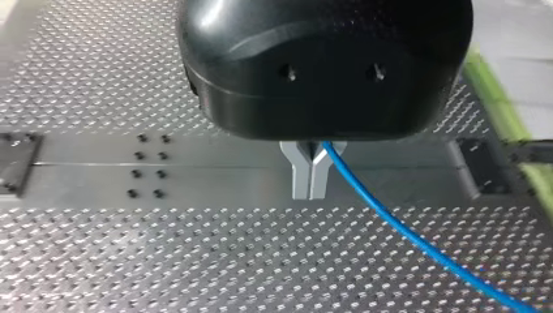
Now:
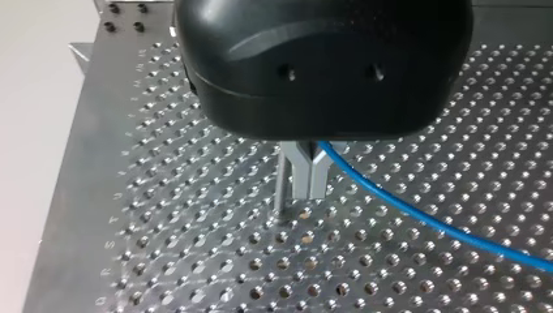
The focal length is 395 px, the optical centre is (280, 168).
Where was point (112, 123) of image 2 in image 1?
out of view
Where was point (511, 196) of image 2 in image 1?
out of view
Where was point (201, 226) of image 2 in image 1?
out of view
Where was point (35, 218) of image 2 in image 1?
out of view
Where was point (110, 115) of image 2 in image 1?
out of view
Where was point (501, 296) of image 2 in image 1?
out of view
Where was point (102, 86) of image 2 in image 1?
out of view
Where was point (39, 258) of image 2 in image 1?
out of view
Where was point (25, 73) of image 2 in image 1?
out of view
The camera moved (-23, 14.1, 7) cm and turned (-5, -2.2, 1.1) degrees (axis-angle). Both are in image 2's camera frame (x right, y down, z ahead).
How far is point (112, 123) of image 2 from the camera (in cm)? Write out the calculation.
In image 1: out of view, so can't triangulate
Estimated depth ≈ 34.2 cm
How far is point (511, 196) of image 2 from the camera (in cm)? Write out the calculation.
In image 1: out of view, so can't triangulate
Estimated depth ≈ 32.8 cm
